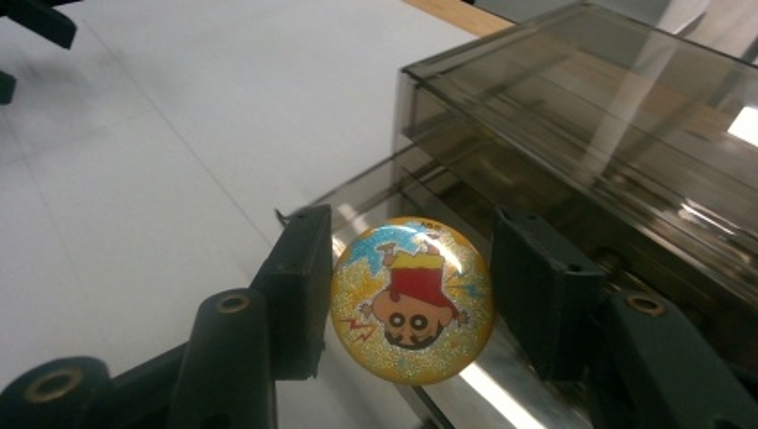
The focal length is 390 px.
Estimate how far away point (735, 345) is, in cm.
10.4
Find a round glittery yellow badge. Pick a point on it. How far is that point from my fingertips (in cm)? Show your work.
Where the fingertips would meet: pixel (409, 236), depth ~ 11.2 cm
Round glittery yellow badge: pixel (412, 290), depth ~ 8.3 cm
Ahead = object depth - fingertip depth = 8.3 - 11.2 = -2.9 cm
Right of the fingertips ~ -0.2 cm
Down from the fingertips ~ 1.0 cm
Straight-line distance = sqrt(ahead**2 + right**2 + down**2) = sqrt((-2.9)**2 + (-0.2)**2 + 1.0**2) = 3.1 cm
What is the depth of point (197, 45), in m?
0.370
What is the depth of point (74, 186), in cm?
25.3
